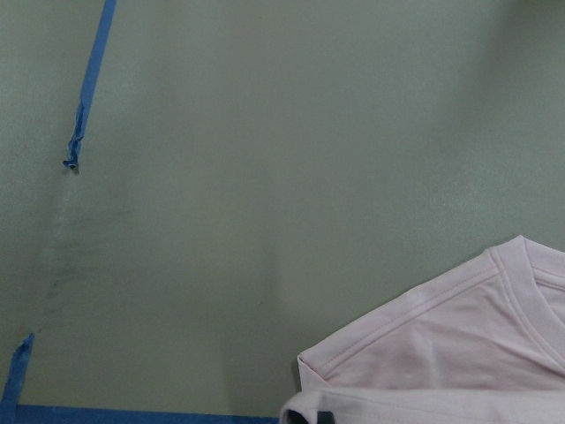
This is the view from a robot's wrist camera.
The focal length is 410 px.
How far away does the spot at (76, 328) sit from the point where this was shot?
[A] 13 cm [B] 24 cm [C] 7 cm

B

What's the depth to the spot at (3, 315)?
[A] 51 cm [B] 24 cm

B

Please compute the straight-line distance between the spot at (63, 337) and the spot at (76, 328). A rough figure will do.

1 cm

